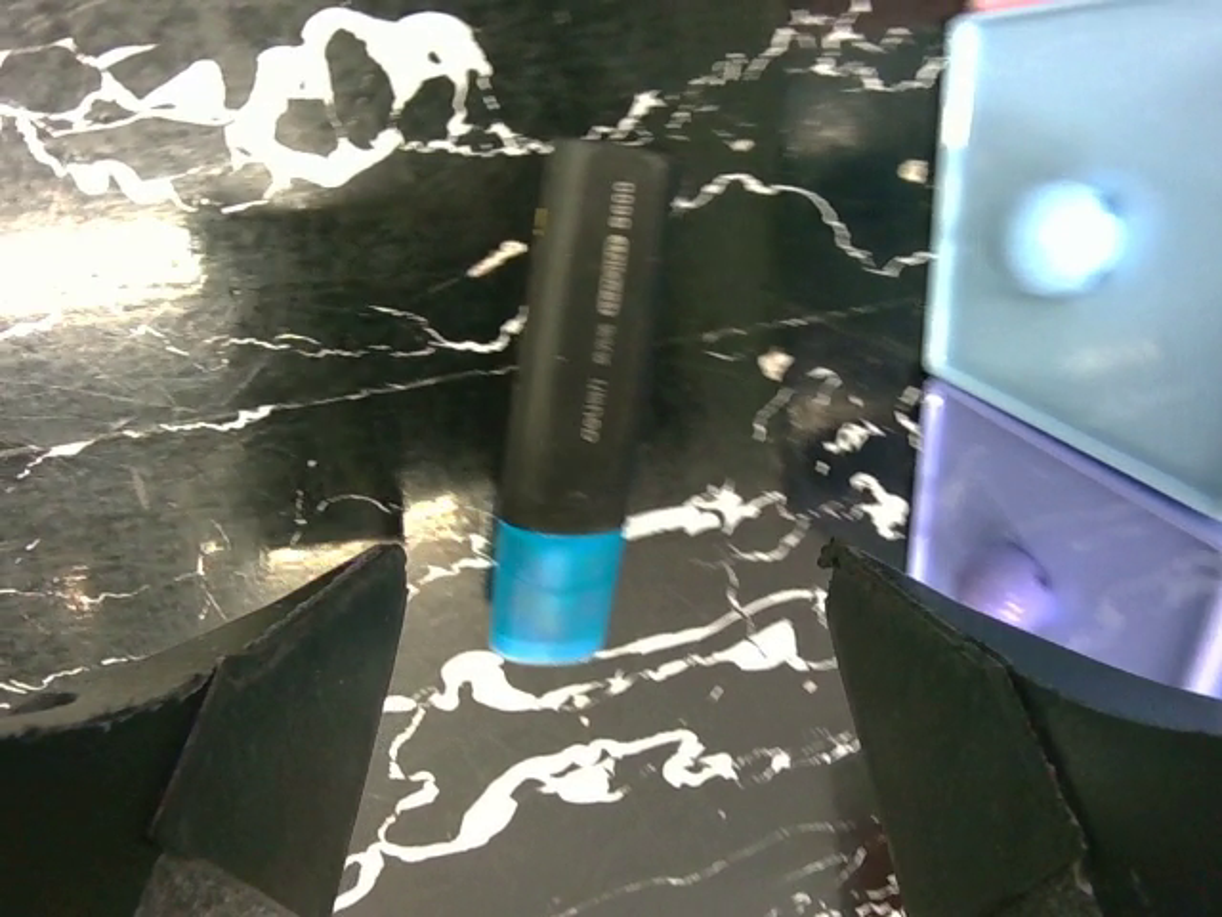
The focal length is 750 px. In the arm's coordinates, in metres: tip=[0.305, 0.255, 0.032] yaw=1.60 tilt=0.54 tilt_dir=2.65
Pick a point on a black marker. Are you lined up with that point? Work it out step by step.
Black marker: pixel (587, 342)
Going straight down, the gripper lands at: (601, 549)
Error right in the picture ≈ -0.002 m
Error up in the picture ≈ 0.043 m
Picture right, in the arm's axes = (cos(yaw), sin(yaw)) = (cos(1.60), sin(1.60)) = (-0.029, 1.000)
Picture up, in the arm's axes = (-sin(yaw), cos(yaw)) = (-1.000, -0.029)
Move = error right × picture right + error up × picture up = -0.002 × (-0.029, 1.000) + 0.043 × (-1.000, -0.029) = (-0.043, -0.003) m
Target = tip + move = (0.305, 0.255) + (-0.043, -0.003) = (0.262, 0.252) m
Distance to move = √((-0.043)² + (-0.003)²) = 0.043 m
Lined up (within 0.02 m)? 0.043 ≥ 0.02, so no
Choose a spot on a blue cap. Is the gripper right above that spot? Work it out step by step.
Blue cap: pixel (554, 581)
Going straight down, the gripper lands at: (601, 549)
Error right in the picture ≈ -0.010 m
Error up in the picture ≈ -0.007 m
Picture right, in the arm's axes = (cos(yaw), sin(yaw)) = (cos(1.60), sin(1.60)) = (-0.029, 1.000)
Picture up, in the arm's axes = (-sin(yaw), cos(yaw)) = (-1.000, -0.029)
Move = error right × picture right + error up × picture up = -0.010 × (-0.029, 1.000) + (-0.007) × (-1.000, -0.029) = (0.007, -0.010) m
Target = tip + move = (0.305, 0.255) + (0.007, -0.010) = (0.312, 0.245) m
Distance to move = √(0.007² + (-0.010)²) = 0.012 m
Lined up (within 0.02 m)? 0.012 < 0.02, so yes
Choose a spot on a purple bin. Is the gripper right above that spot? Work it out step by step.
Purple bin: pixel (1028, 533)
Going straight down, the gripper lands at: (601, 549)
Error right in the picture ≈ 0.088 m
Error up in the picture ≈ 0.001 m
Picture right, in the arm's axes = (cos(yaw), sin(yaw)) = (cos(1.60), sin(1.60)) = (-0.029, 1.000)
Picture up, in the arm's axes = (-sin(yaw), cos(yaw)) = (-1.000, -0.029)
Move = error right × picture right + error up × picture up = 0.088 × (-0.029, 1.000) + 0.001 × (-1.000, -0.029) = (-0.004, 0.088) m
Target = tip + move = (0.305, 0.255) + (-0.004, 0.088) = (0.301, 0.343) m
Distance to move = √((-0.004)² + 0.088²) = 0.088 m
Lined up (within 0.02 m)? 0.088 ≥ 0.02, so no
